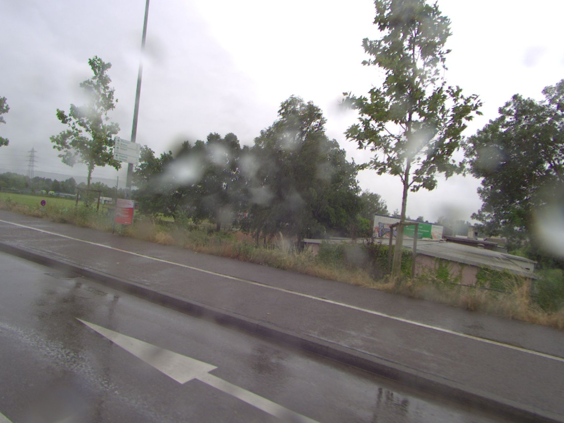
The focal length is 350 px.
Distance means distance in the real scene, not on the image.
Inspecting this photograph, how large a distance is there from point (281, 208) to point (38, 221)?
2770cm

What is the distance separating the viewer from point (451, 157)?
8.79 meters

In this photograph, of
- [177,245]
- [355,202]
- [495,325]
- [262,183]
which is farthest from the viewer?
[355,202]

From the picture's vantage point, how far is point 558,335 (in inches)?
240

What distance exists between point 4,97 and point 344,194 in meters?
39.7

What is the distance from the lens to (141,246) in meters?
10.1

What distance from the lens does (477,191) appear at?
3155cm

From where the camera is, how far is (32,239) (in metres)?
9.38

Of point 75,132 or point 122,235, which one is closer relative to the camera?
point 122,235

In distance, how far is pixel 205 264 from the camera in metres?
8.47

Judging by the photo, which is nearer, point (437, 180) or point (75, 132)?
point (437, 180)

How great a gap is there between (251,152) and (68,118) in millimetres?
23634

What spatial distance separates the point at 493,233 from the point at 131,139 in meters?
29.0

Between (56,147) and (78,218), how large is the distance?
350cm

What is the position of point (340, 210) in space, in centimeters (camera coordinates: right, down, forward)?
(862, -9, 5191)

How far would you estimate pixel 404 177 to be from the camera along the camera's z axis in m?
8.80

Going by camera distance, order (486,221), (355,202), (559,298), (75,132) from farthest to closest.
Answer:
(355,202), (486,221), (75,132), (559,298)

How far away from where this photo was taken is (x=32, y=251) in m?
7.66

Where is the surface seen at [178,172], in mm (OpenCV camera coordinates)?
(-15343, -5545, 51014)

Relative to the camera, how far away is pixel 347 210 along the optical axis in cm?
5924

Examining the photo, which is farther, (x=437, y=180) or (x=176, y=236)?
(x=176, y=236)

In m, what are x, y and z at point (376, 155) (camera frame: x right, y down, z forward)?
(2.58, -1.46, 9.73)

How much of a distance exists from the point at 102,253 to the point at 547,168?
31.0 metres
